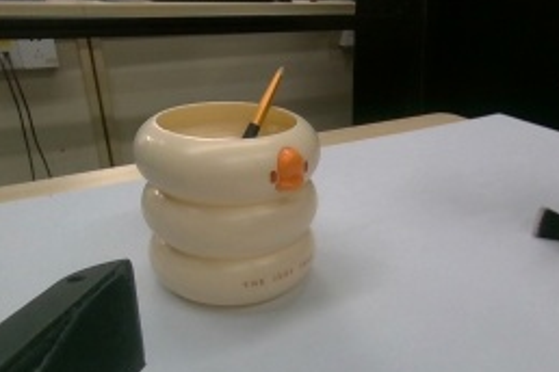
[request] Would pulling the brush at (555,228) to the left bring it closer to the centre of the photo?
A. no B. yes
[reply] B
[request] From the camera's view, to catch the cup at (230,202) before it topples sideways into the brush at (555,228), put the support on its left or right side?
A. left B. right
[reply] B
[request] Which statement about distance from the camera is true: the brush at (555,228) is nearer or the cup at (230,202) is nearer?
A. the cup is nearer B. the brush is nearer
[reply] A
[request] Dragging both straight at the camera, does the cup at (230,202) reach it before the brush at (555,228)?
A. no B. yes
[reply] B
